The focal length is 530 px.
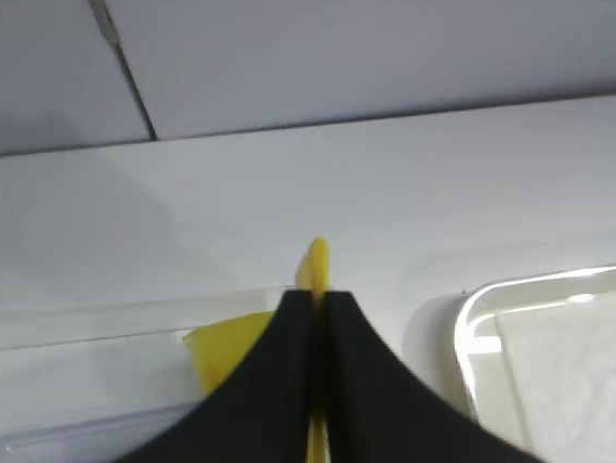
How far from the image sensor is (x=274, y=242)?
11.45 inches

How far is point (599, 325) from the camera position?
0.956ft

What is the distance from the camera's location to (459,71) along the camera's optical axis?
0.952 ft

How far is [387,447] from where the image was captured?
0.062 metres

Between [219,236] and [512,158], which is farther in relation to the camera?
[512,158]

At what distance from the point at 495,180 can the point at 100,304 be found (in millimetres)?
229

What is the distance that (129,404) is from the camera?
264mm

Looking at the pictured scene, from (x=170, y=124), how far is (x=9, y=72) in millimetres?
79

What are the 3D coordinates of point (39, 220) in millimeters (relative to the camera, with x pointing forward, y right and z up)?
(286, -142, 6)

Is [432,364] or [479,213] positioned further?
[479,213]

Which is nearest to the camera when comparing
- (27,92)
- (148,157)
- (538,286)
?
(27,92)

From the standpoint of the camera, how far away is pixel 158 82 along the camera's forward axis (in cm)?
26.5

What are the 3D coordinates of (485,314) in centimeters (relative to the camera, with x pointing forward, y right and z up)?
(28.7, 9.5, -4.5)

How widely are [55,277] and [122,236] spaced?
0.124ft

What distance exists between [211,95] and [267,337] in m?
0.209

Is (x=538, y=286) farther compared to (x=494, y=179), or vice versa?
(x=494, y=179)

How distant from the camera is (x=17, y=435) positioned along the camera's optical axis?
0.257 m

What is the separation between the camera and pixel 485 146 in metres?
0.316

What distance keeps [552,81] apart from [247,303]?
0.225 metres

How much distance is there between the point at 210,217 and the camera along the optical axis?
0.292 m

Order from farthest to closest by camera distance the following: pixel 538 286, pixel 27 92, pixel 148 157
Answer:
pixel 148 157 → pixel 538 286 → pixel 27 92

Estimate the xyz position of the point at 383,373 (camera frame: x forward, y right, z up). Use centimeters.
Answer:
(8.3, 1.2, -2.2)

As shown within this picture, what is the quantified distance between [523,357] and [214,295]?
0.166 m
